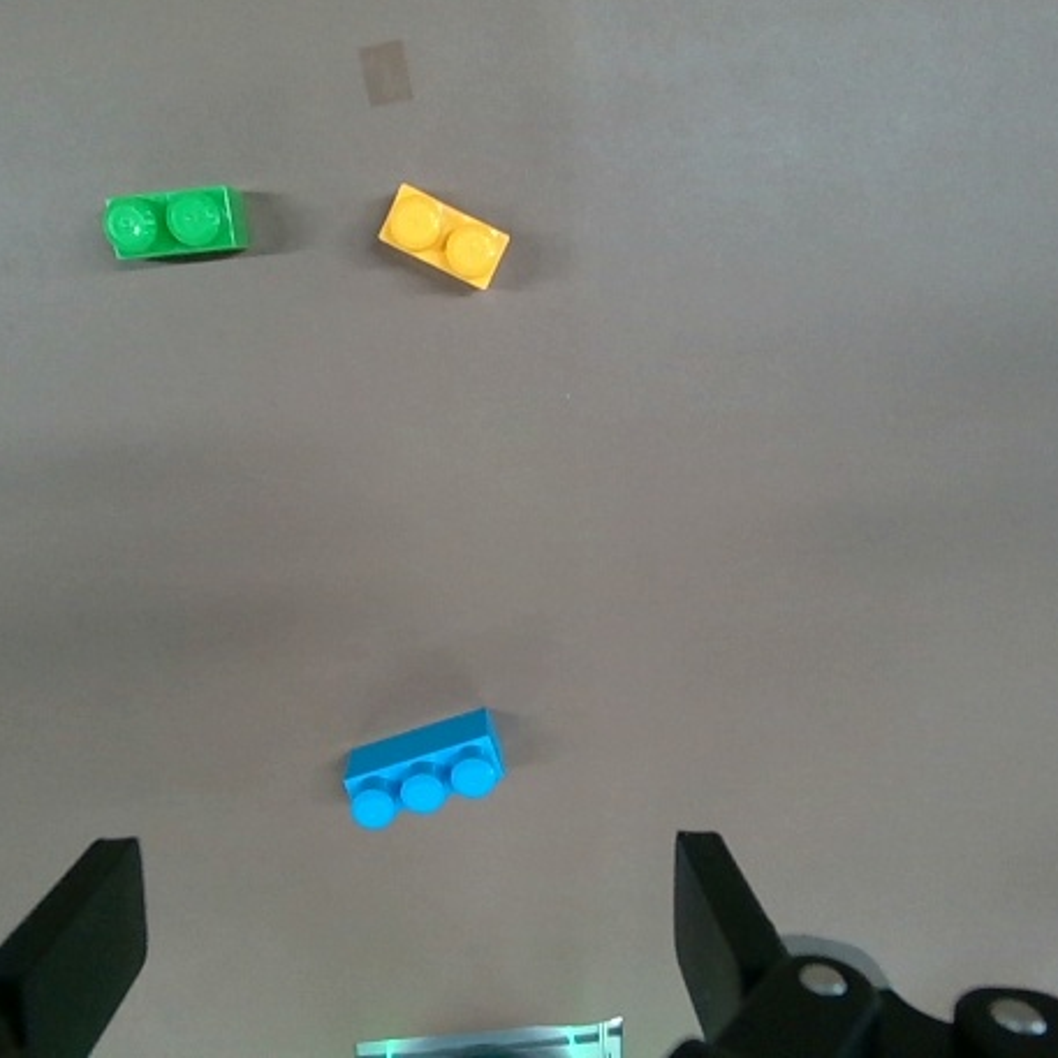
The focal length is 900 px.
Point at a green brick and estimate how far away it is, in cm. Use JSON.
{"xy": [172, 223], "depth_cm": 44.5}
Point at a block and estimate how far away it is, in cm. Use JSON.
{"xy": [429, 230], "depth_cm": 45.6}
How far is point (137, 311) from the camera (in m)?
0.506
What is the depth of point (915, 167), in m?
0.500
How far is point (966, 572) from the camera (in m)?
0.564
